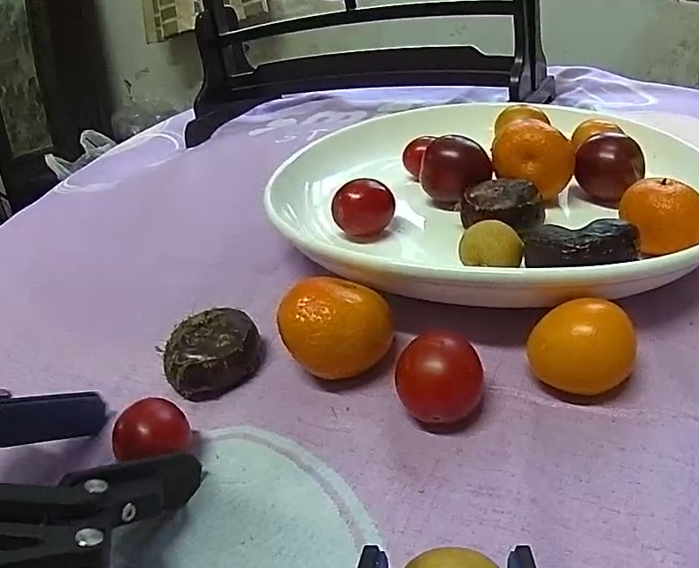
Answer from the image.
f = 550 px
Between point column 685, row 53 and point column 61, row 289, the nearer to the camera turns out to be point column 61, row 289.
Between point column 510, row 165 and point column 76, row 192, the nearer to the camera turns out to be point column 510, row 165.
Between point column 497, row 338 and point column 49, row 123, the nearer to the camera turns out to be point column 497, row 338.
Point column 76, row 47 is at a depth of 1406 millimetres.
As the crow flies, point column 76, row 47 to point column 76, row 192 is 1243 millimetres.
The vector from point column 510, row 165 to point column 49, row 123 has a length of 1631 millimetres.
The distance from point column 497, row 338 to point column 61, row 289 is 289 millimetres.
